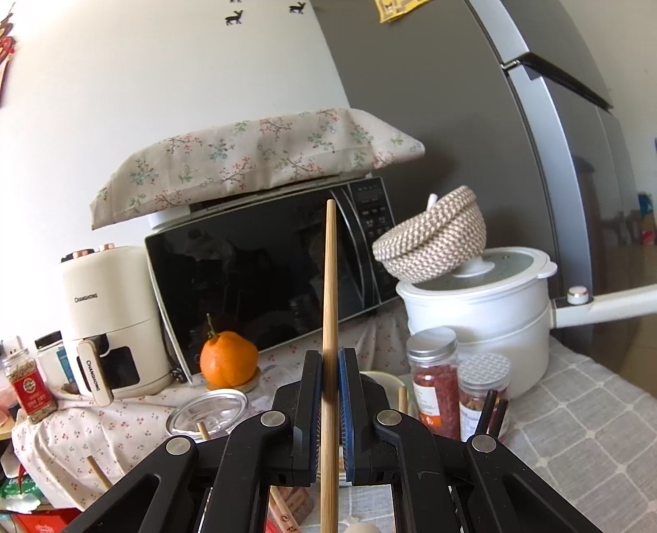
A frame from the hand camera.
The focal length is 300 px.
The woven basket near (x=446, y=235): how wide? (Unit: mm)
Maybe 84mm.

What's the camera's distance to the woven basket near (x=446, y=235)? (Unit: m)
It's about 0.362m away.

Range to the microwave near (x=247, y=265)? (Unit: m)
0.488m from the camera.

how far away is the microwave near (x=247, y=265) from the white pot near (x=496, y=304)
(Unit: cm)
It comes to 37.7cm.

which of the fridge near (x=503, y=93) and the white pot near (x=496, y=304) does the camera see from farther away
The fridge is further away.

